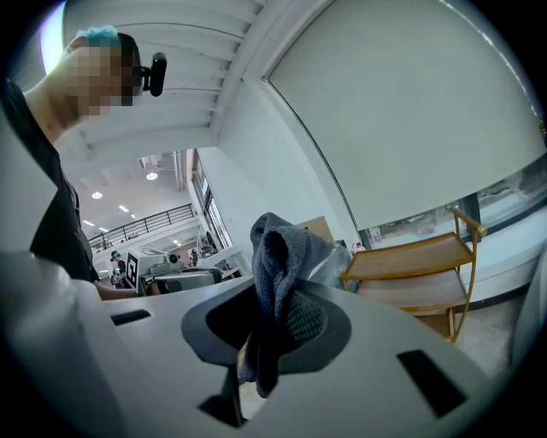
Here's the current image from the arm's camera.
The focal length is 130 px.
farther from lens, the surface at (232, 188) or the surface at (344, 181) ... The surface at (232, 188).
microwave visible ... No.
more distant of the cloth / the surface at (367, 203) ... The surface at (367, 203).
